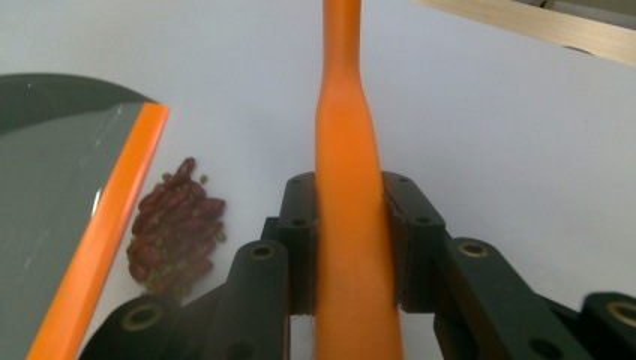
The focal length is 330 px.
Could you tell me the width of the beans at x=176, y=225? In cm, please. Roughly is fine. 6 cm
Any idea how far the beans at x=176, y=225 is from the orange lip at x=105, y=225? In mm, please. 43 mm
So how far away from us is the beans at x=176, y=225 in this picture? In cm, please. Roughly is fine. 18 cm
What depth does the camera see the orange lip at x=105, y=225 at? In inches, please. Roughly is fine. 7 in
